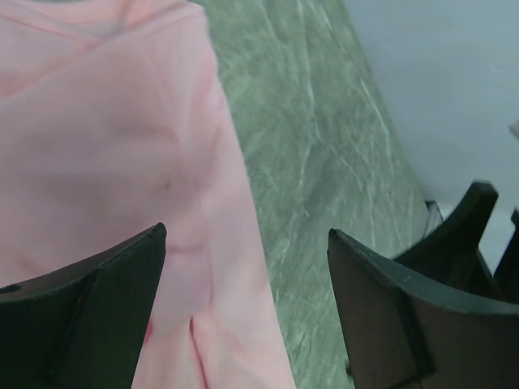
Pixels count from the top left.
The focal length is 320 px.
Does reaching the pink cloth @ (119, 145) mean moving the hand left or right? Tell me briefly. Left for the pink cloth.
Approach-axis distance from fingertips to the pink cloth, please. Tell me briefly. Approximately 66 millimetres.
